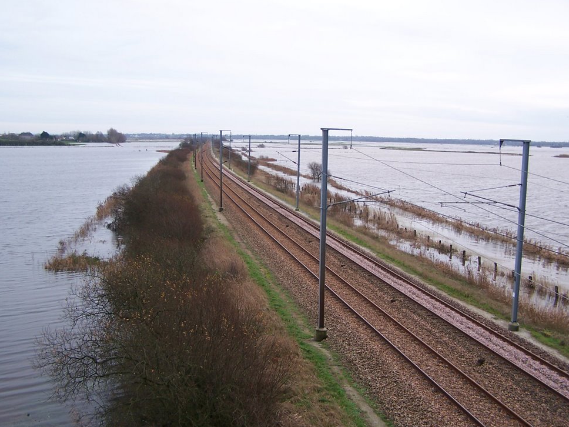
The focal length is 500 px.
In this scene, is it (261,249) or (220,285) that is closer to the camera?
(220,285)

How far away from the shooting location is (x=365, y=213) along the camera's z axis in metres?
44.6

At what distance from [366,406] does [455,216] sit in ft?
119

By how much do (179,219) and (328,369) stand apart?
46.0 feet

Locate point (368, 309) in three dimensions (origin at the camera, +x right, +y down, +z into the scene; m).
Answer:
(2.79, 3.18, 16.70)

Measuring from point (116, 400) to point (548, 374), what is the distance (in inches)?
398

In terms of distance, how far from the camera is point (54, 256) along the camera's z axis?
2871cm

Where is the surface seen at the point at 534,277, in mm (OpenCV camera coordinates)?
(12987, 3345, 26115)

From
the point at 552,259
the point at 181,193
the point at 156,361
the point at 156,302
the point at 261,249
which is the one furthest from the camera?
the point at 181,193

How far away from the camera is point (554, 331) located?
15564 millimetres

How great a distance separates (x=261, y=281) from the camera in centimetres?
2025

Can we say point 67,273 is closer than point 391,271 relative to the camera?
No

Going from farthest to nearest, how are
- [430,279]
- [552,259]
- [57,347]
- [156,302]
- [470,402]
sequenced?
[552,259], [430,279], [57,347], [156,302], [470,402]

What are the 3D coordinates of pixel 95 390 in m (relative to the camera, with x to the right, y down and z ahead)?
(-4.94, 4.64, 13.09)

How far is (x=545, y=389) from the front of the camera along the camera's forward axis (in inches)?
452

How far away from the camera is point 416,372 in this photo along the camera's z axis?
12236 mm

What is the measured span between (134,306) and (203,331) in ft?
13.2

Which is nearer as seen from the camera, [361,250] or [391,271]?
[391,271]

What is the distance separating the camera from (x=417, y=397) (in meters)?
11.1

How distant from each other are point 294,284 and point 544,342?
29.1 ft

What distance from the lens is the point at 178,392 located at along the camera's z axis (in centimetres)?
867

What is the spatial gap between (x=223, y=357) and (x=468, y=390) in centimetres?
586

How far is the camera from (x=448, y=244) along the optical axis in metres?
34.0
